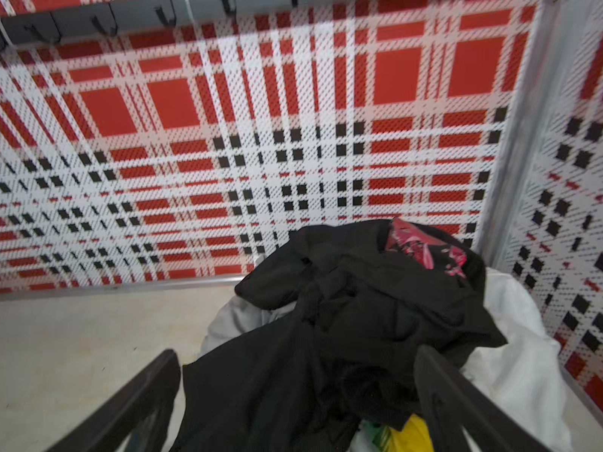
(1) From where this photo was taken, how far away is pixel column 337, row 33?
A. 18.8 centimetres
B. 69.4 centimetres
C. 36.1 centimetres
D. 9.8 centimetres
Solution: C. 36.1 centimetres
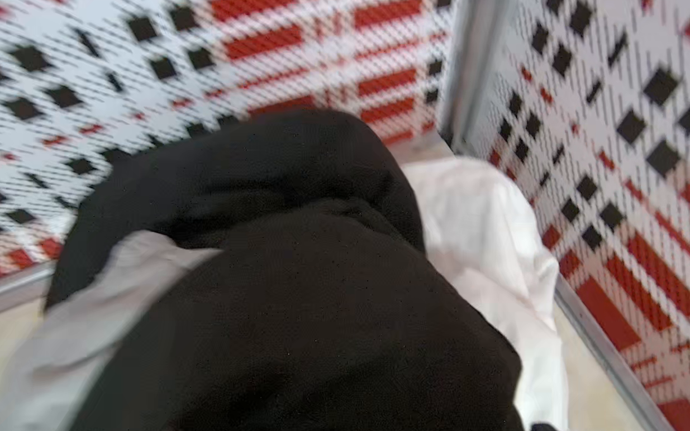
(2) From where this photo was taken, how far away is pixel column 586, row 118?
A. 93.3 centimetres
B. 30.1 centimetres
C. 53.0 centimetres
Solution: B. 30.1 centimetres
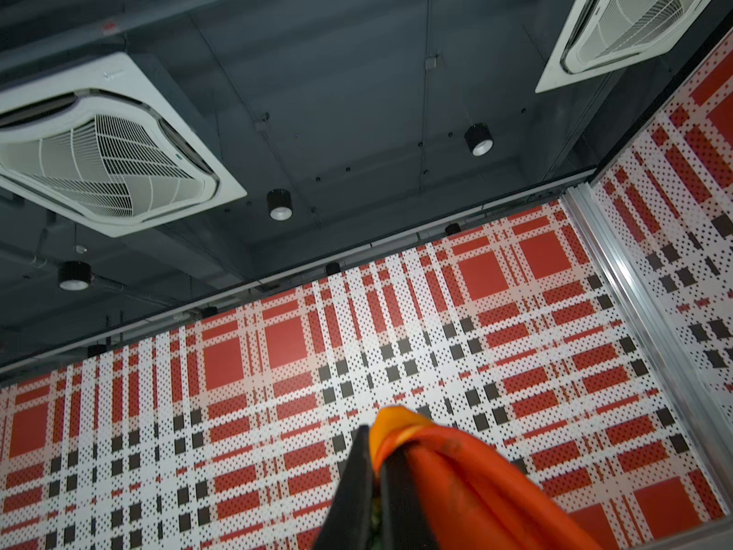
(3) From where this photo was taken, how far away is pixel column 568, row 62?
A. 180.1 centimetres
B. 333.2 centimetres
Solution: A. 180.1 centimetres
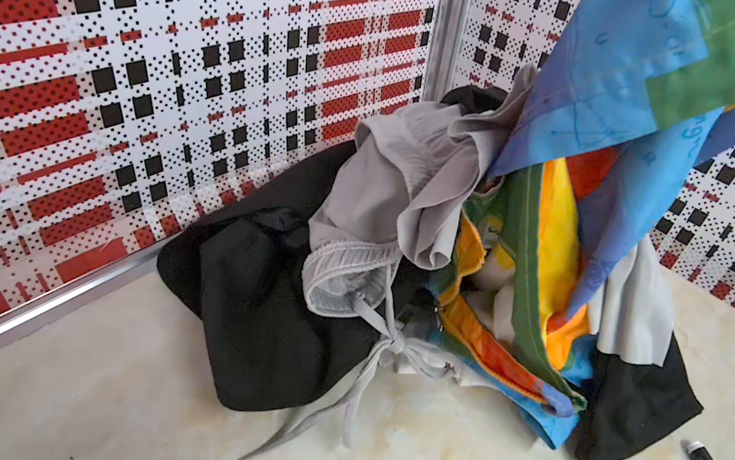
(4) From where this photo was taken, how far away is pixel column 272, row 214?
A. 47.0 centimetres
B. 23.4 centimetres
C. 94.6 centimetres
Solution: A. 47.0 centimetres
